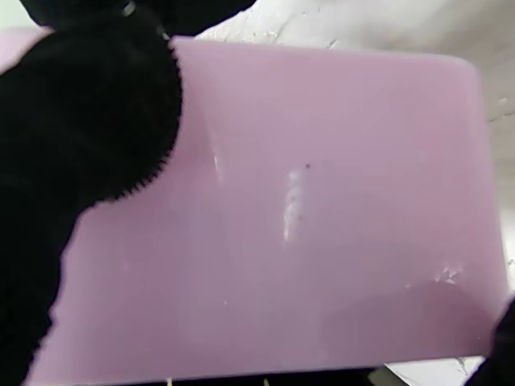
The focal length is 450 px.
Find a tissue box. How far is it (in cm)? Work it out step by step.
Pixel: (280, 225)
Opposite edges: (246, 44), (270, 373)
Size in the image = √((270 - 246)² + (373 - 44)²) = 330 px
Physical size ≈ 7.0 cm
Depth = focal length · physical size / size in the image = 450 · 7.0 / 330 = 9.5 cm
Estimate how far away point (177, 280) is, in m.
0.092
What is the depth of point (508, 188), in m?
0.209
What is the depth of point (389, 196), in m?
0.099
